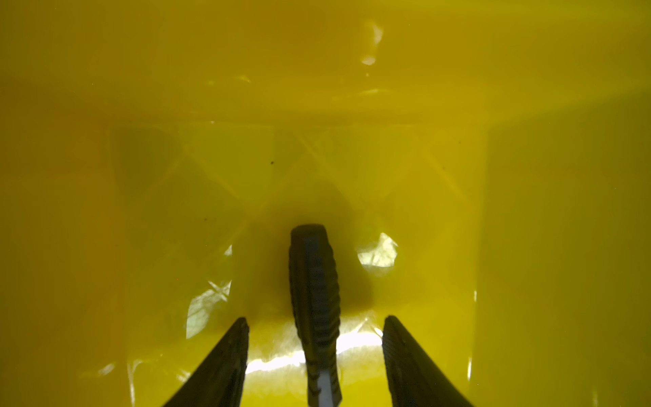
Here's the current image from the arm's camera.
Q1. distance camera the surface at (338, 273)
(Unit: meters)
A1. 0.104 m

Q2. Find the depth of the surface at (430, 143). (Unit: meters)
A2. 0.101 m

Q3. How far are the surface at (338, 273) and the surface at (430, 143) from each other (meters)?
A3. 0.068 m

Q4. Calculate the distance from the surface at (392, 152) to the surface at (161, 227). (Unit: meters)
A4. 0.101 m

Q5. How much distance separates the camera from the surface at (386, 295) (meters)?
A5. 0.108 m

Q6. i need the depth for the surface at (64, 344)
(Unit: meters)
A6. 0.070 m

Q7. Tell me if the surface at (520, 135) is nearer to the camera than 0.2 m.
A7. yes

